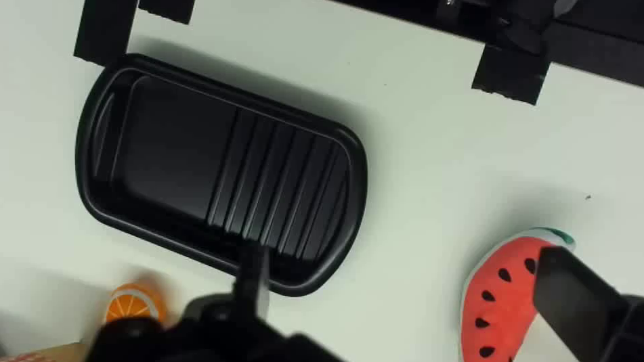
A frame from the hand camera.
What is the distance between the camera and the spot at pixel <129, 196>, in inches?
18.2 inches.

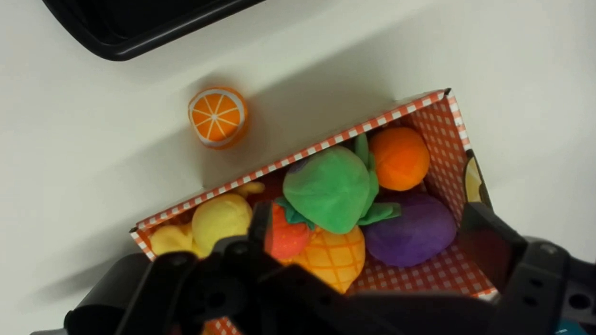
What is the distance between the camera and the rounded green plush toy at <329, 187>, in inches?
9.9 inches.

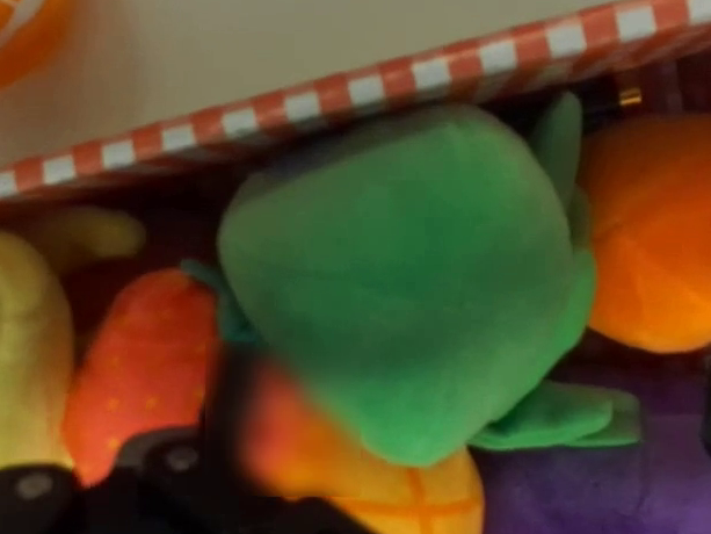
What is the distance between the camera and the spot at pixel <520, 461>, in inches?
7.6 inches.

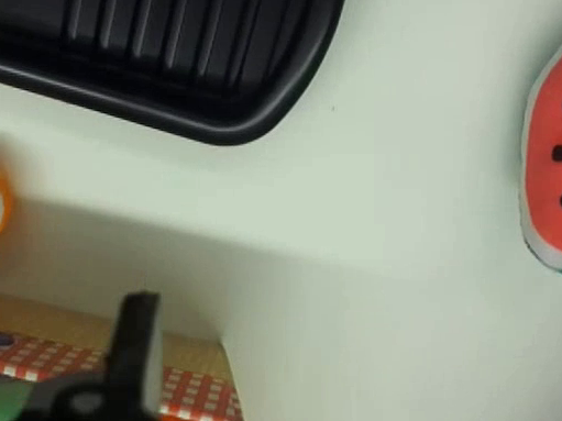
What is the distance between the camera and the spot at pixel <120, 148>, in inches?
16.9 inches.

